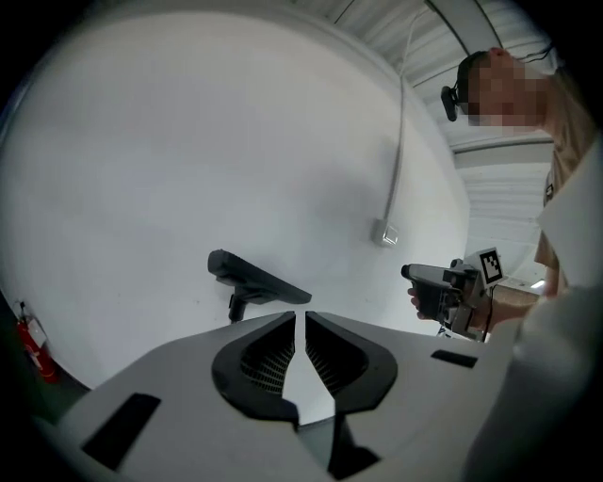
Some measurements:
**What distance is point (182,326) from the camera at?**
It's roughly 0.281 meters from the lens.

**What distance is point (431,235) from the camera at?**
It's roughly 0.641 meters from the lens.

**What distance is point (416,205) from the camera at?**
It's roughly 0.571 meters from the lens.

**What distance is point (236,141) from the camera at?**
It's roughly 0.300 meters from the lens.

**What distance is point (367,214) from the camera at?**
It's roughly 0.456 meters from the lens.

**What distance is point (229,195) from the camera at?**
It's roughly 0.310 meters from the lens.

